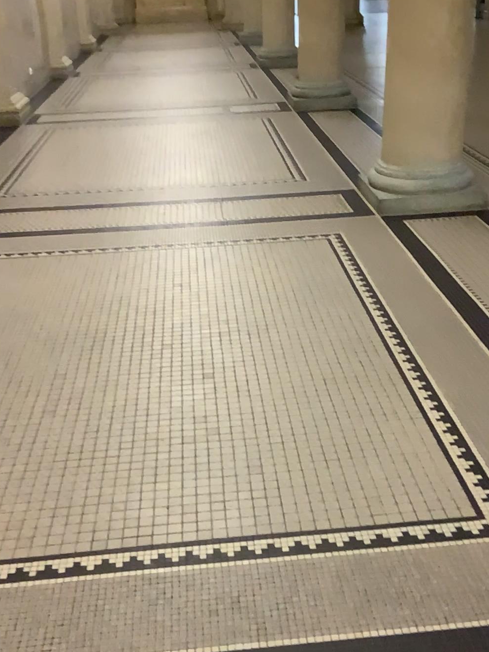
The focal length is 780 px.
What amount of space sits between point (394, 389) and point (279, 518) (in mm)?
894

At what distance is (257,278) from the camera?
4.16 meters

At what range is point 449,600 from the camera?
1.99 metres

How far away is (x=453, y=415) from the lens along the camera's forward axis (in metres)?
2.83

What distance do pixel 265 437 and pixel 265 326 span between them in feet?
3.07

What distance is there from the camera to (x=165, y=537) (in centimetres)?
229

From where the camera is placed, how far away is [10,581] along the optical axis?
2150 mm

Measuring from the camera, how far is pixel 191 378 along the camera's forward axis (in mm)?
3193

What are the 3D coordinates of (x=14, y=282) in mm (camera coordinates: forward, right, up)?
(4306, -1256, 236)

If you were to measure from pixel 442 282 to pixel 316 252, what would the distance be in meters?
0.80

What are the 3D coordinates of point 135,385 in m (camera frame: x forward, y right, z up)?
(3.16, -0.44, -0.24)

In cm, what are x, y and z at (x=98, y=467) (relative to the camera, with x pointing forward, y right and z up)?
(264, -49, -48)

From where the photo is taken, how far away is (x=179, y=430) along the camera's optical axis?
2.84 metres

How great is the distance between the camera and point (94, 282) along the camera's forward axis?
424cm

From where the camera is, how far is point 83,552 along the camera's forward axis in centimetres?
225
